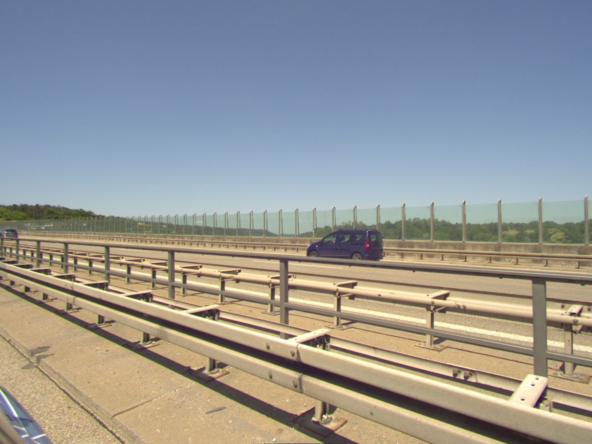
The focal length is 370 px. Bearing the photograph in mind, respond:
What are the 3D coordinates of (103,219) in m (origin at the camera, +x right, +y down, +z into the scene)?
(-31.00, -0.43, 60.02)

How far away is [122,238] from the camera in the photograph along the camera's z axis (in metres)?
54.9

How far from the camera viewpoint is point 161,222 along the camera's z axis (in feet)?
158

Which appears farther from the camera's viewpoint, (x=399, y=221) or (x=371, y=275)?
(x=399, y=221)

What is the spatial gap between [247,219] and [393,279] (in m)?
25.3

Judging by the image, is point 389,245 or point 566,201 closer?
point 389,245

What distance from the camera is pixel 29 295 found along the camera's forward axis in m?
7.61

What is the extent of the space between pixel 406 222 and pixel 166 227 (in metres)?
32.0

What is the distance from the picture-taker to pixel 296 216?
104 ft

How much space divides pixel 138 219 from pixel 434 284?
48.7 m

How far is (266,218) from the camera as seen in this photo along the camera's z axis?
34686 mm

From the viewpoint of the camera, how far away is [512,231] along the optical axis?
2062 cm

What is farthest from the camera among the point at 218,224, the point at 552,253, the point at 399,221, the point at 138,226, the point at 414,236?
the point at 138,226

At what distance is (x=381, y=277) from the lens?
42.7 feet

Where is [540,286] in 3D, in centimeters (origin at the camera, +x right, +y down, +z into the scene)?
(731, 188, 1096)

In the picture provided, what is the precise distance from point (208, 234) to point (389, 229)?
26866 mm

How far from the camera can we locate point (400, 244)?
16.8 meters

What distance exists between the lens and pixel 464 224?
880 inches

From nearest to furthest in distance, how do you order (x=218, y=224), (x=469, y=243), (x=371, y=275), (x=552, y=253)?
(x=371, y=275)
(x=552, y=253)
(x=469, y=243)
(x=218, y=224)

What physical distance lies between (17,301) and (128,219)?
51.9 metres

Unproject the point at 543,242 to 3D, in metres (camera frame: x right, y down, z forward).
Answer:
(13.30, 1.07, 19.63)

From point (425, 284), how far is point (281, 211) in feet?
75.1

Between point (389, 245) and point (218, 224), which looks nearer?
point (389, 245)
